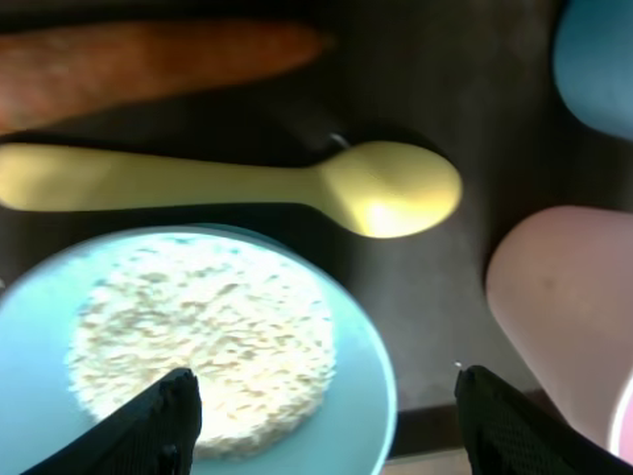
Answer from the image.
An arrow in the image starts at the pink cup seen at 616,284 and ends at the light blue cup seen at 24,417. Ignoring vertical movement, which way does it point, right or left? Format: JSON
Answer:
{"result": "left"}
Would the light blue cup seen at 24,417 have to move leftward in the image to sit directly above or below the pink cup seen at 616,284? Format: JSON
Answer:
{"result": "no"}
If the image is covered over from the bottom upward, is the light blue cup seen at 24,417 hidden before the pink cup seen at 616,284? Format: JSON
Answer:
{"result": "yes"}
